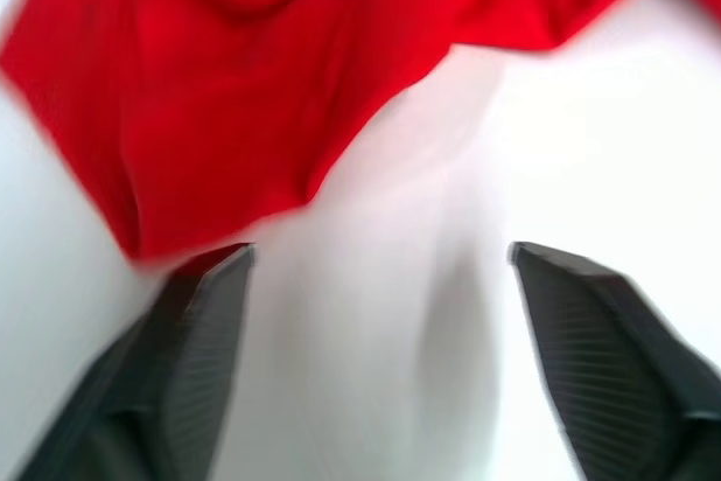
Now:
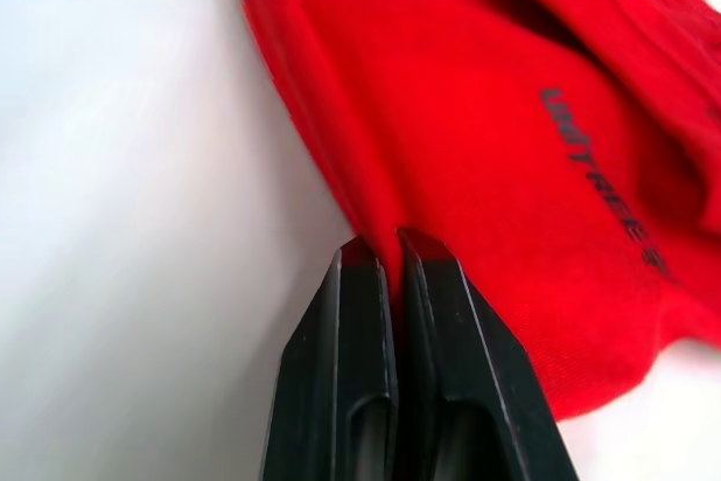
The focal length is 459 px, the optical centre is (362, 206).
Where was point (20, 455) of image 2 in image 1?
out of view
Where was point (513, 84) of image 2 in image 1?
out of view
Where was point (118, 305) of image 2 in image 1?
out of view
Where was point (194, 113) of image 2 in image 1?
out of view
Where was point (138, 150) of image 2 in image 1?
out of view
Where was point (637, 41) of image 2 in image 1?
out of view
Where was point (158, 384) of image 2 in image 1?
out of view
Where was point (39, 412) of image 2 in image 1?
out of view
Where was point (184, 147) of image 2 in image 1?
out of view
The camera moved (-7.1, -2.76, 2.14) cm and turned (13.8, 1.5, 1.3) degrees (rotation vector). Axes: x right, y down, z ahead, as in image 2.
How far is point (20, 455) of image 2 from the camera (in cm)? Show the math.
In image 1: out of view, so can't triangulate
Estimated depth ≈ 7.5 cm
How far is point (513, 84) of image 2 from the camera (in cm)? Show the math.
In image 1: out of view, so can't triangulate
Estimated depth ≈ 14.2 cm
